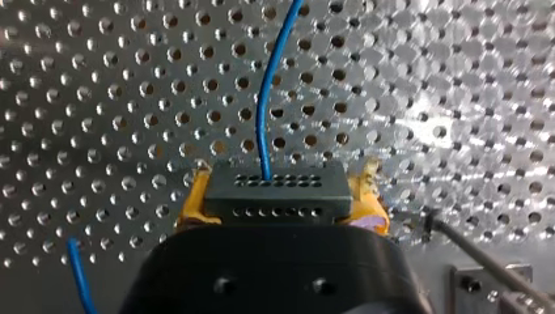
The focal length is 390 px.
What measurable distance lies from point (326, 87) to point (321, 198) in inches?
5.66

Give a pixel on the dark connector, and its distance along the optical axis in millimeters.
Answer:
[275, 190], 117 millimeters

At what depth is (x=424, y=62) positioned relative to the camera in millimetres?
240

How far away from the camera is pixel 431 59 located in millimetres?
239

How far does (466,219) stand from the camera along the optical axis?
0.255m

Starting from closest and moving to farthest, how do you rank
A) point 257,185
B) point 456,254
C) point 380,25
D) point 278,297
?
point 278,297
point 257,185
point 380,25
point 456,254

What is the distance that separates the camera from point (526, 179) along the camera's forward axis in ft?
0.818

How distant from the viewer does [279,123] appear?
0.814 feet

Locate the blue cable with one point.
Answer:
(265, 98)

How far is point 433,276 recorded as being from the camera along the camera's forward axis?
26.1 cm

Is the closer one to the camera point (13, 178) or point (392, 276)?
point (392, 276)

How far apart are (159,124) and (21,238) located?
12.4 cm

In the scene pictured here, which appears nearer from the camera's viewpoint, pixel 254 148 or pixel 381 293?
pixel 381 293

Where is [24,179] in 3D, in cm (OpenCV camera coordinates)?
(-16.6, 1.2, 25.9)

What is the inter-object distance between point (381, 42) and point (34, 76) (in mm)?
217

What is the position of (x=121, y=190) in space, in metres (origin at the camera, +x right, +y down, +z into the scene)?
(-0.102, 0.019, 0.258)

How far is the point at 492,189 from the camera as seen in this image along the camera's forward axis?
0.823 feet

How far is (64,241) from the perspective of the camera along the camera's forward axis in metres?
0.265

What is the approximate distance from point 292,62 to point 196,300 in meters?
0.195
